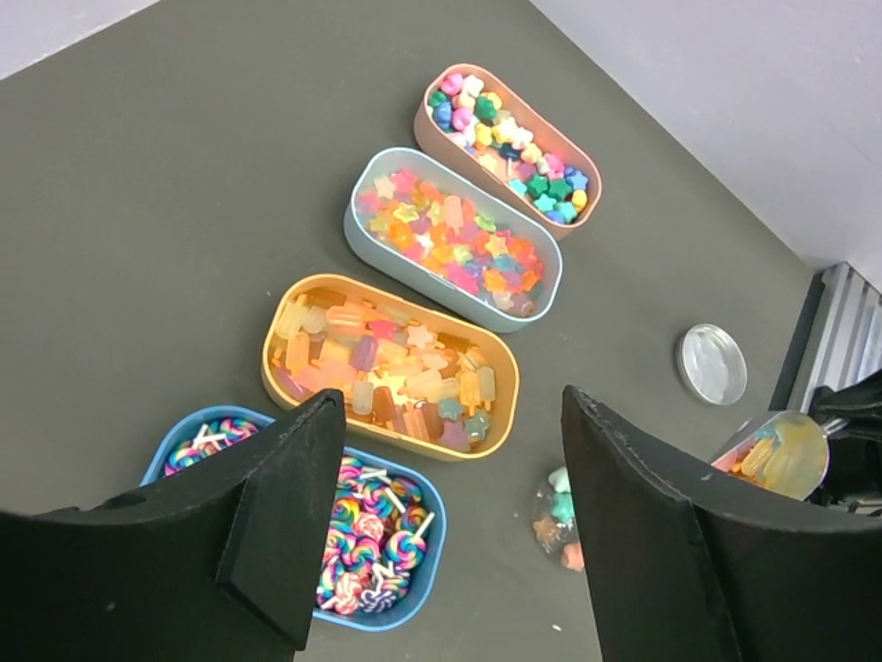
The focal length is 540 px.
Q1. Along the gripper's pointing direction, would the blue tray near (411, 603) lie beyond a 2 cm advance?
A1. no

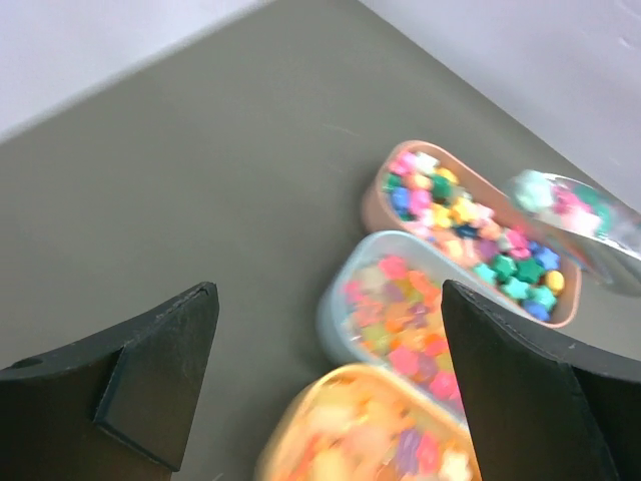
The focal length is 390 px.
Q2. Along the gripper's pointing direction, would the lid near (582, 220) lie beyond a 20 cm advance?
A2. no

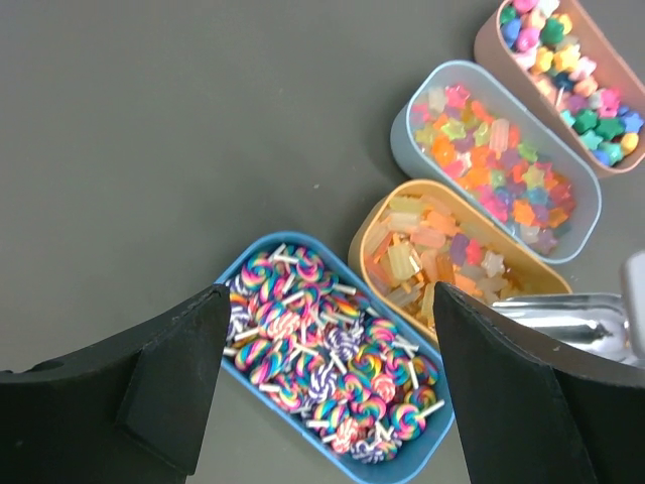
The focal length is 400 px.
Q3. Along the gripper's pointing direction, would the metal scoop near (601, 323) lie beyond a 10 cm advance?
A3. no

